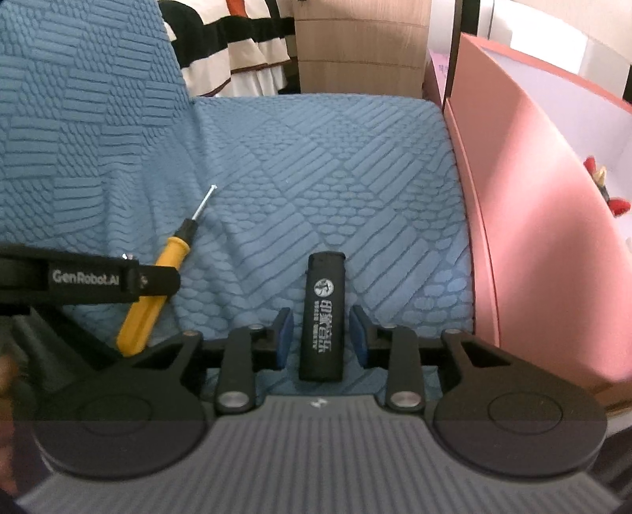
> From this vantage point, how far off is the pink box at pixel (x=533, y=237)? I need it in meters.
About 0.113 m.
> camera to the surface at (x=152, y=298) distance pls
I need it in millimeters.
Depth: 167 mm.
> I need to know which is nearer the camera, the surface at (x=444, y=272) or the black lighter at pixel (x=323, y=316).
The black lighter at pixel (x=323, y=316), it seems.
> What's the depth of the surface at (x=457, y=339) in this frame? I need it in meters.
The camera is 0.081 m from the surface at (x=457, y=339).
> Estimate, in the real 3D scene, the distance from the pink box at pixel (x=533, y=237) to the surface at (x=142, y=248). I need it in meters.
About 0.280 m, straight-line.
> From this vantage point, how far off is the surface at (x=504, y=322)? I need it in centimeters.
12.7 cm from the camera.
